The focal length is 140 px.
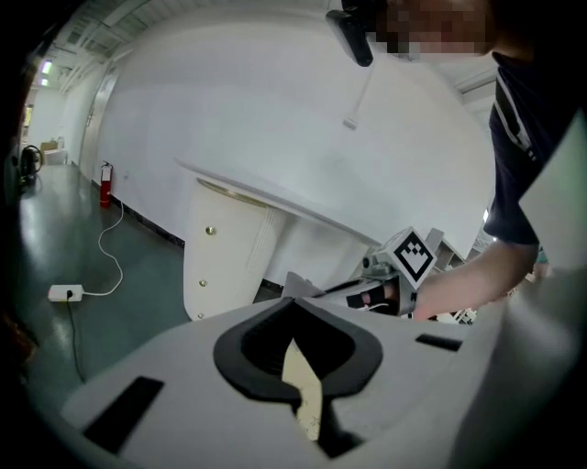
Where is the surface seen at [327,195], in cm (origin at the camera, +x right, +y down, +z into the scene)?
(22.6, -23.3, 84.5)

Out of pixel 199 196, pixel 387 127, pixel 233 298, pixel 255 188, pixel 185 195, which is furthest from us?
pixel 185 195

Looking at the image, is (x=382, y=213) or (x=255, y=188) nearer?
(x=255, y=188)

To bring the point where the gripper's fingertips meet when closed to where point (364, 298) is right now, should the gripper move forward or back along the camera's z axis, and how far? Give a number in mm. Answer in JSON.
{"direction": "forward", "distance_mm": 51}

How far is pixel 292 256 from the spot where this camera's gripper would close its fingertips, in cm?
85.2

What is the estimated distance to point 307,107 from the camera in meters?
0.685

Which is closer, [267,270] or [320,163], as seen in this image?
[320,163]

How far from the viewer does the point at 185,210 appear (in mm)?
907

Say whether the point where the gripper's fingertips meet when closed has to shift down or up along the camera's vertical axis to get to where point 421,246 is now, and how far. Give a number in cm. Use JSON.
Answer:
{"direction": "up", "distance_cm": 3.3}

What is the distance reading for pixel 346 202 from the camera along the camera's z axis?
85.2 centimetres

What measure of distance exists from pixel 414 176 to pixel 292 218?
941 mm

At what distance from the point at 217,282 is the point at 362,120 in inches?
46.67

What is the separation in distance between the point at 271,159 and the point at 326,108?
49.0cm

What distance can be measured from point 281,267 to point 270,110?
1068 mm

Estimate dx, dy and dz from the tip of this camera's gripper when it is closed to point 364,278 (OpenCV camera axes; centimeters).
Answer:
(11.1, 2.2, 9.7)

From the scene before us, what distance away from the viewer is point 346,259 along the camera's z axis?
951 mm

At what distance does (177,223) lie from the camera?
3.081 ft

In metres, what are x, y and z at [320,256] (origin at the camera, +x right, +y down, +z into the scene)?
(0.199, 0.173, 0.950)

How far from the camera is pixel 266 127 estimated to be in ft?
2.407

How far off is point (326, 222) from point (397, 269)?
217mm

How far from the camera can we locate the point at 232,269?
0.453 m

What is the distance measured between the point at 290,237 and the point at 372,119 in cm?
97.4

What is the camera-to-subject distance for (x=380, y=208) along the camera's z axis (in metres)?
0.850

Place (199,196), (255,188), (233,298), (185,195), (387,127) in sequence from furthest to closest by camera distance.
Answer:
(185,195), (387,127), (233,298), (199,196), (255,188)

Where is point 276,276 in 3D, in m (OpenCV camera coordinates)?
(-0.117, 0.331, 1.010)

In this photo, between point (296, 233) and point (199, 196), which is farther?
point (296, 233)

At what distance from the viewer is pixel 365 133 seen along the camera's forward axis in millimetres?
714
